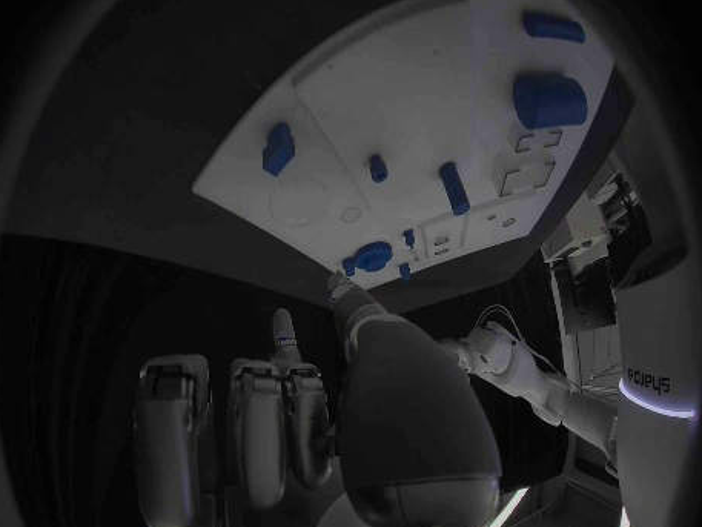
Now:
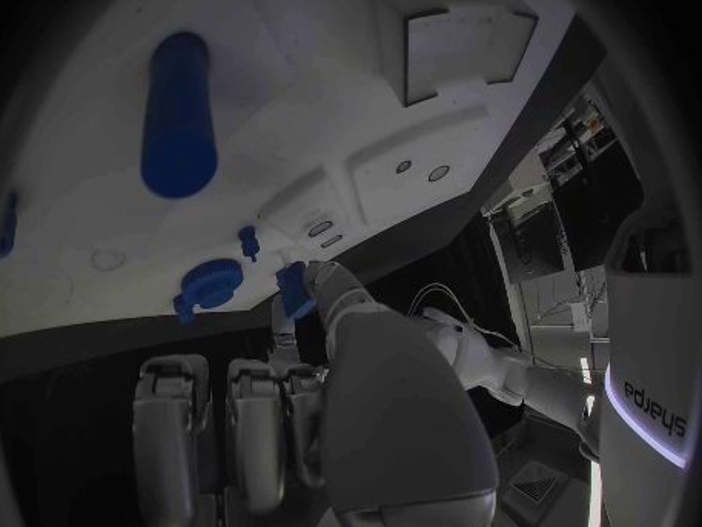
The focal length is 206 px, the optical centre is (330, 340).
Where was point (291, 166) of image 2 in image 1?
[445, 206]
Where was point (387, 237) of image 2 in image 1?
[470, 260]
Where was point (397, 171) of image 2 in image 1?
[488, 218]
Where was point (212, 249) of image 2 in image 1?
[388, 234]
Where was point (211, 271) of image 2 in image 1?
[382, 247]
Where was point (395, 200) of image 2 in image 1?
[482, 234]
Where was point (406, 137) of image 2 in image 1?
[495, 203]
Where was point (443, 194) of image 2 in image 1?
[510, 235]
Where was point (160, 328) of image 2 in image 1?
[311, 279]
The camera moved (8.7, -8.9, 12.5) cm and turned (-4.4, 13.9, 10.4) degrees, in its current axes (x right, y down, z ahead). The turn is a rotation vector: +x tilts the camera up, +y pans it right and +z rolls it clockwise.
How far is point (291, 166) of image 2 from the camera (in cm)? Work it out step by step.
Same point in image 1: (445, 206)
Lens distortion: too large to triangulate
Estimated depth: about 10.7 cm
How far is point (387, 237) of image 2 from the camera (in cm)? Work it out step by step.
Same point in image 1: (470, 260)
Lens distortion: too large to triangulate
Estimated depth: about 31.0 cm
